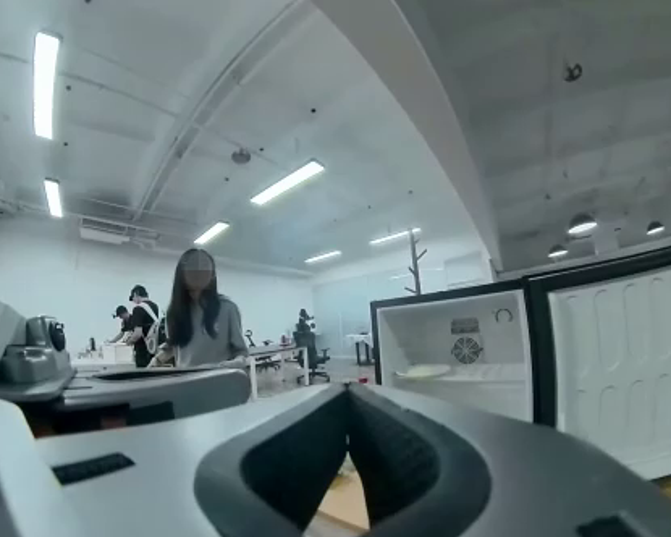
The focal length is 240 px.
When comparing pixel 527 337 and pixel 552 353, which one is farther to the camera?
pixel 527 337

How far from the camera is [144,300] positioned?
2317 millimetres

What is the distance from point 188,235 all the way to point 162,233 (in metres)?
0.597

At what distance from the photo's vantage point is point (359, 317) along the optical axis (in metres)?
5.724

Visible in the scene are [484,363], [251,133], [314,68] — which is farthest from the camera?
[251,133]

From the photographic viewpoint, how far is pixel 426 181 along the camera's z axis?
4.318 m

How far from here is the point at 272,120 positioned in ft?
8.870

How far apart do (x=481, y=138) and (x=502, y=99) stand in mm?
739

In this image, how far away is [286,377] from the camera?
469.3 cm

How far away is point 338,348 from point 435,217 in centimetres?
390.4

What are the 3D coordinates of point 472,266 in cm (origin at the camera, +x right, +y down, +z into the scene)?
(295.0, -4.8, 478.0)

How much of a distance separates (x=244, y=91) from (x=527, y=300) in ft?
9.821

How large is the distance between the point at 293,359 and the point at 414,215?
13.901 feet

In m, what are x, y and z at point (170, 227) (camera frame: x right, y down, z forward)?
(-3.423, -0.841, 4.531)

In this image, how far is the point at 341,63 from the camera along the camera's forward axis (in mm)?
2021

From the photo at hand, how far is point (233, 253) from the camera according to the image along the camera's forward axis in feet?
18.465

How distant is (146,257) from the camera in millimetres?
4391

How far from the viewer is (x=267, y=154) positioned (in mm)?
3332

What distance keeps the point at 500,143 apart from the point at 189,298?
4241 mm

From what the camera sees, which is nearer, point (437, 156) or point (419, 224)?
point (437, 156)

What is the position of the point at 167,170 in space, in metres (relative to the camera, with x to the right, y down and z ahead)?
(-2.461, -1.407, 3.049)

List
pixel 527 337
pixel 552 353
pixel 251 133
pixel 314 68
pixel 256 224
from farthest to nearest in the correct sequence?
pixel 256 224 > pixel 251 133 > pixel 314 68 > pixel 527 337 > pixel 552 353
